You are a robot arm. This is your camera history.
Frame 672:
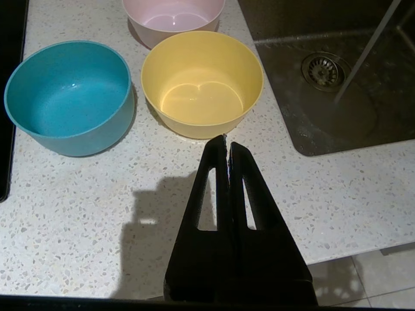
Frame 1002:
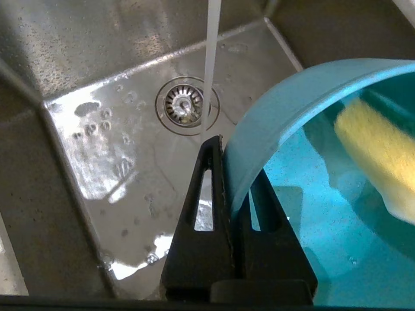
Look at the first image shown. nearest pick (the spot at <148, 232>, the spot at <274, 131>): the spot at <148, 232>
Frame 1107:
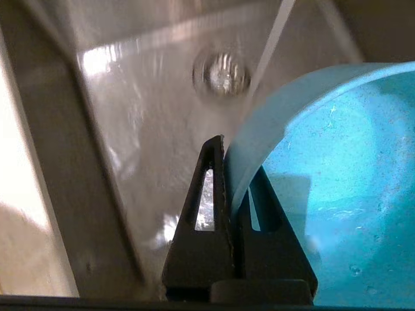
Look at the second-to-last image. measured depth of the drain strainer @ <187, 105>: 49.8 centimeters
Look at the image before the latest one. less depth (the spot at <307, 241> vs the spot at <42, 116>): the spot at <307, 241>
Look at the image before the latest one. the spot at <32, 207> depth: 29.5 centimeters
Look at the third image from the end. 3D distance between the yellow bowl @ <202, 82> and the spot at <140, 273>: 20.7 centimeters
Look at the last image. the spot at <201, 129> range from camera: 45.0 centimeters
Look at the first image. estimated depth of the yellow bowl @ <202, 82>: 31.7 centimeters
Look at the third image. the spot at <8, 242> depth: 19.6 centimeters
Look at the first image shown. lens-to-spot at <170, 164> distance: 27.2 centimeters
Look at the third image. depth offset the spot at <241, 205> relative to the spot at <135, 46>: -36.0 centimeters
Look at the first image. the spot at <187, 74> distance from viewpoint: 31.5 centimeters
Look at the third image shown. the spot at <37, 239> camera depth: 20.0 centimeters
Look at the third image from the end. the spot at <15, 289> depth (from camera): 21.5 centimeters
